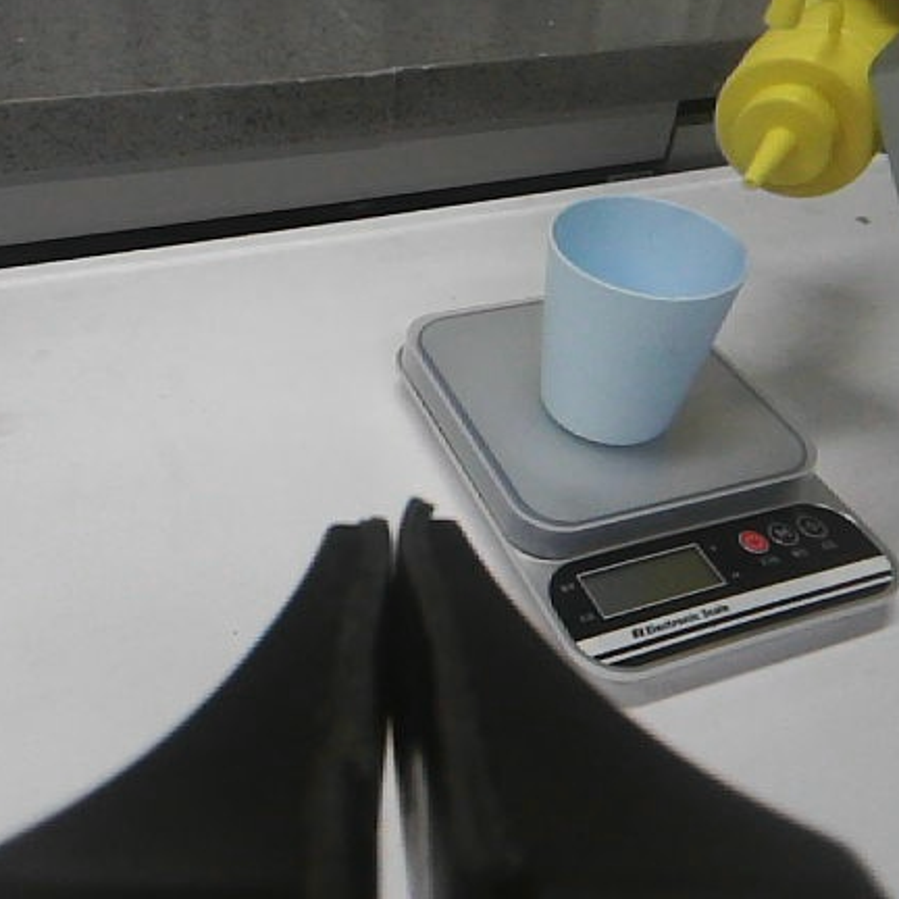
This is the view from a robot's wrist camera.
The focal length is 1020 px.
Prompt: What 3D move in camera directions (left/right, up/down, forward/back) takes the scale located at (687, 556) to the position of the cup located at (635, 367)?
Response: 22 millimeters left, 74 millimeters up, 10 millimeters back.

Prompt: Based on the image, is the cup more than 34 millimeters across? (yes/no)
Response: Yes.

